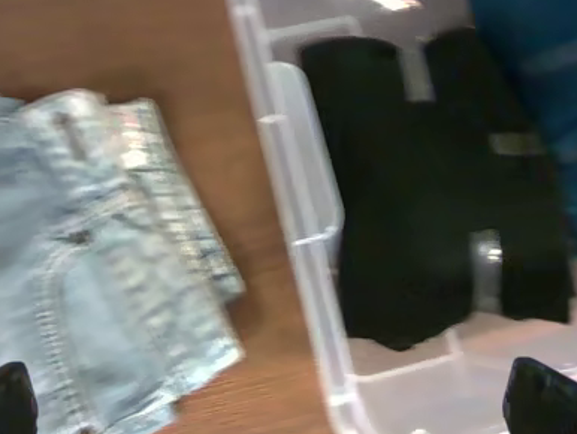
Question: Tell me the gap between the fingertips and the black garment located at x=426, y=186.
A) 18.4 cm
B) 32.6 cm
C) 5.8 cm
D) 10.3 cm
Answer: A)

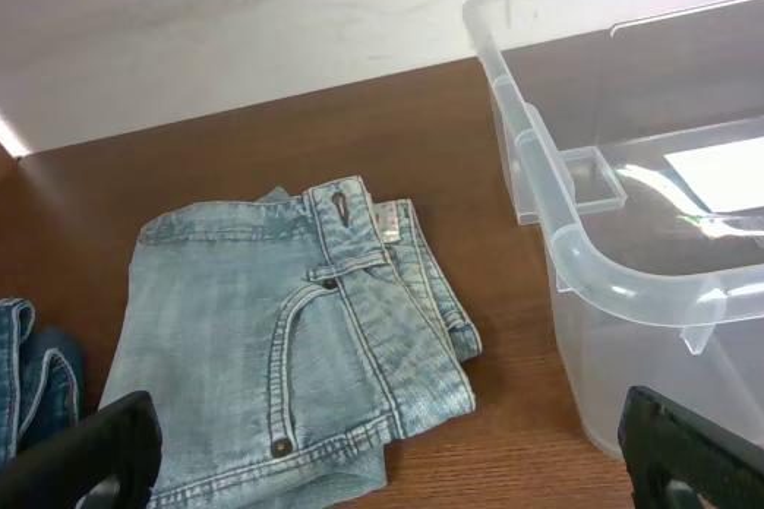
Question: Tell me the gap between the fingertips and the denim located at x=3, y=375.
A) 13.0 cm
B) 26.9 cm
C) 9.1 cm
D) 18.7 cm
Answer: B)

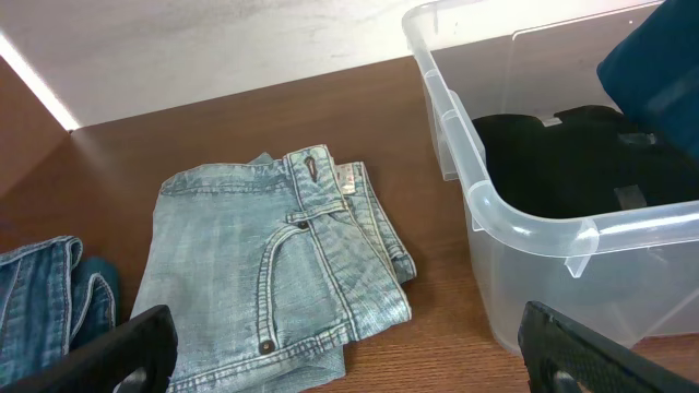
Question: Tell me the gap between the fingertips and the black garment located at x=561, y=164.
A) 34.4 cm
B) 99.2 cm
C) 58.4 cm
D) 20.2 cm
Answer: D)

